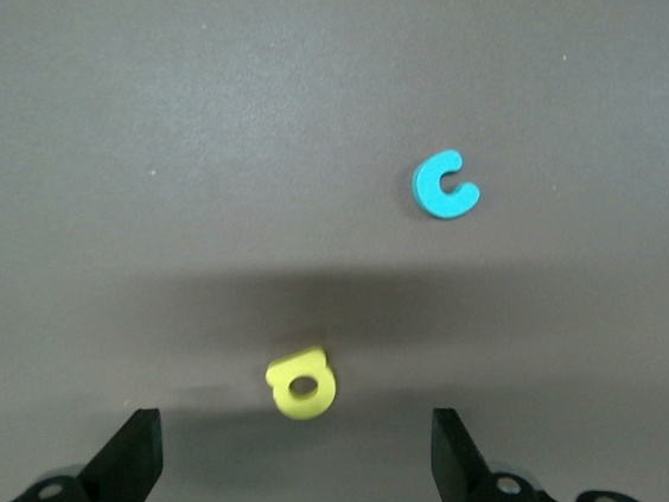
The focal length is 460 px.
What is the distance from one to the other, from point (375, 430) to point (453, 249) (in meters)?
0.081

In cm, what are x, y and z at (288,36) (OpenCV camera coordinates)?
(-1.7, -8.2, 17.3)

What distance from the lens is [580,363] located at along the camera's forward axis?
0.641 feet

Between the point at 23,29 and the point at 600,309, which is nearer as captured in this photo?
the point at 23,29

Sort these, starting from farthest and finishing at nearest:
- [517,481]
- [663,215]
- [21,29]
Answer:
[663,215]
[21,29]
[517,481]

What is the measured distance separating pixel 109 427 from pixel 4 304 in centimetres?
6.4

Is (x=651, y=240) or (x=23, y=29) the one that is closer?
(x=23, y=29)

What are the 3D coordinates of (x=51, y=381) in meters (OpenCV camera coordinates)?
(-0.113, 0.052, 0.180)

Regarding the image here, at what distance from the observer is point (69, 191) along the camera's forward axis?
17.3 cm

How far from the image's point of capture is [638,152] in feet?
0.616

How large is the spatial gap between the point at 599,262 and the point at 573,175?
1.51 inches

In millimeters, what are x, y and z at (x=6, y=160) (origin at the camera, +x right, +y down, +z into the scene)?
(-125, -34, 170)

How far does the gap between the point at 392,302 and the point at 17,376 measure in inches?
5.99

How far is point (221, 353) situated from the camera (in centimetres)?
18.4

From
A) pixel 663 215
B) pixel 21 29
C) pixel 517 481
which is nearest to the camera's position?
pixel 517 481

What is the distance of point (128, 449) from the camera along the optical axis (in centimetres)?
12.5

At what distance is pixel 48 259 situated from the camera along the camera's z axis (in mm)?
175

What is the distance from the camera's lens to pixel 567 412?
0.648 feet

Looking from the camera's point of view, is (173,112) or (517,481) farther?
(173,112)

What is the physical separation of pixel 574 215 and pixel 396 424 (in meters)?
0.113

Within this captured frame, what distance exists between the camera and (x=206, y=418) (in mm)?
187

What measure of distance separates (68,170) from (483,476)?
173 millimetres

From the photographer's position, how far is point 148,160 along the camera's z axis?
17.4 centimetres
